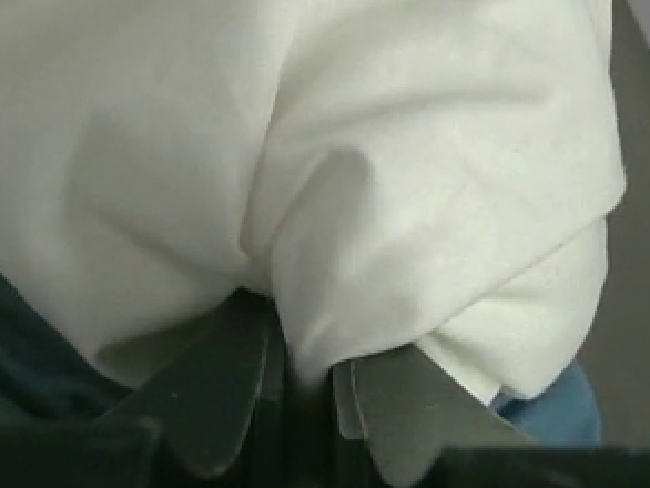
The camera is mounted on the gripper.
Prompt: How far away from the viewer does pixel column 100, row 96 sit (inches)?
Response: 4.5in.

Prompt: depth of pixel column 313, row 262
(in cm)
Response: 10.4cm.

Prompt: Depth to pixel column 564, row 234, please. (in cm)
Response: 11.9cm.

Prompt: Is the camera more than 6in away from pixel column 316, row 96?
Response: Nope.

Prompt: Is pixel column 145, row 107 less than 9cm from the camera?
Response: Nope.

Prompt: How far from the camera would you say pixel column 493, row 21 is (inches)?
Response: 4.6in.

